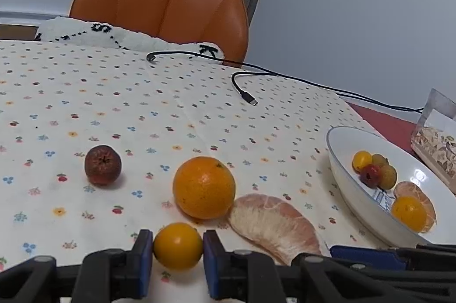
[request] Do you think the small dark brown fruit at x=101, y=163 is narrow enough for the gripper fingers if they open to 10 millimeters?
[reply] nope
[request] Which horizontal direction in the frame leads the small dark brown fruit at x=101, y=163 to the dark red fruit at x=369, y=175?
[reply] right
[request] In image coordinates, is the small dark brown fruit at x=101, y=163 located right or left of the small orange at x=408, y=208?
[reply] left
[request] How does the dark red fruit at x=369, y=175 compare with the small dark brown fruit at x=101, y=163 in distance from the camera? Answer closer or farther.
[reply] farther
